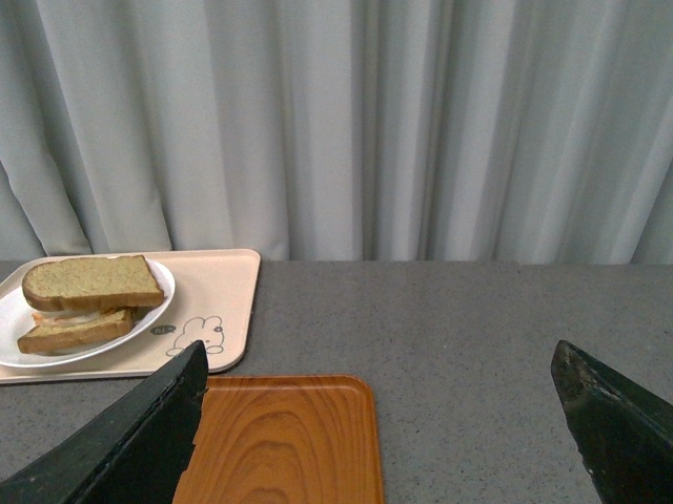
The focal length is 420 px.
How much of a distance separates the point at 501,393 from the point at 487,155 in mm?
337

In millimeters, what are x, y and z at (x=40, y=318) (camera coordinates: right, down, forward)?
(-357, 74, 499)

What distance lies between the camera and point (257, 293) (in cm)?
61.9

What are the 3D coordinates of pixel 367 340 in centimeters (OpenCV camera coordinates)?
(3.8, 10.4, 52.3)

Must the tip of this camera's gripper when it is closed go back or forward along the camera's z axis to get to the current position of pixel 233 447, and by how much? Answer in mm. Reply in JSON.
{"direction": "forward", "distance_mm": 288}

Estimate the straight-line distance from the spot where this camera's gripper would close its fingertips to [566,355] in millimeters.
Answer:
45

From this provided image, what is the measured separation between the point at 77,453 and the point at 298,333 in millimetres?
478

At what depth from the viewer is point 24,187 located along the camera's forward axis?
600 mm

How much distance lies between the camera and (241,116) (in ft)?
1.89

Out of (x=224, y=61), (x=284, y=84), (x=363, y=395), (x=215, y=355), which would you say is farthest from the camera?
(x=284, y=84)

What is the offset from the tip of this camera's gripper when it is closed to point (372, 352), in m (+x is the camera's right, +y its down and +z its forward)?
(0.035, 0.092, 0.403)

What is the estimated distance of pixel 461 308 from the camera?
22.83 inches

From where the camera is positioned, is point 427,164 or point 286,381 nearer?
point 286,381

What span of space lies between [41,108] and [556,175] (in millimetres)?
744

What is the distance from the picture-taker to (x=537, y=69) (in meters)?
0.58

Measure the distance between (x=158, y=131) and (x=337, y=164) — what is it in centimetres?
26.1

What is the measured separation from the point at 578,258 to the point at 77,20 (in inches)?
31.85

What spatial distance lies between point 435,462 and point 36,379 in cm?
43.9

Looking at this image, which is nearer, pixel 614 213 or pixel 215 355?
pixel 215 355

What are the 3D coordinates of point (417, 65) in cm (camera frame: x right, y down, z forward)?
(10.7, -25.3, 54.9)

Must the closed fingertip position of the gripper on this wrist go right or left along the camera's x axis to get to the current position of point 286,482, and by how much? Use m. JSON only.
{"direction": "left", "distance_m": 0.051}

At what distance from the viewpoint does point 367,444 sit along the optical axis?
38.9cm

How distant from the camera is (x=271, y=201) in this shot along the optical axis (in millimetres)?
648

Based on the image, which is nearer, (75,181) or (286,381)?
(286,381)

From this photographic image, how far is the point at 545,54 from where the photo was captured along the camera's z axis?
56.5 cm

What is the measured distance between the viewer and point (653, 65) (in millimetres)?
555

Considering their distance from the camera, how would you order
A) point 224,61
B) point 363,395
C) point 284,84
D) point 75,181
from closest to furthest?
1. point 363,395
2. point 224,61
3. point 284,84
4. point 75,181
